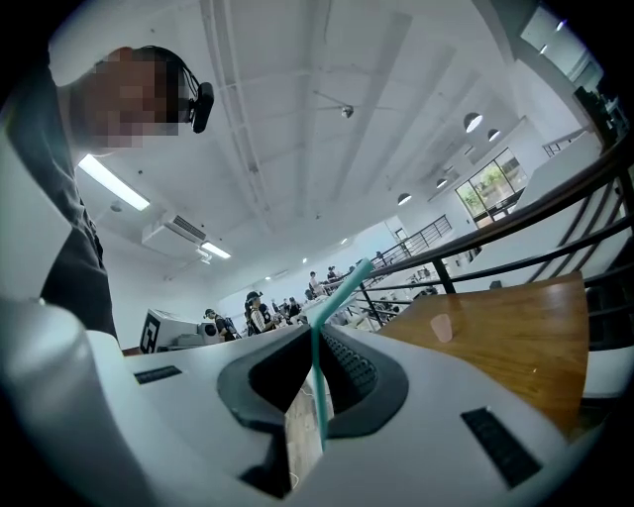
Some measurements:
The pale pink cup at column 442, row 328 or point column 231, row 235: which one is nearer the camera?

pale pink cup at column 442, row 328

What depth would a depth sensor at the camera report for point column 375, row 180? In cm, please. No need to be exact. Leave out the unit.

492

Tell me the distance from the camera to point column 418, row 306. In cm, please. No need to be exact. Leave out the unit.

86

Point column 181, row 292 or point column 344, row 296, farther from camera?

point column 181, row 292

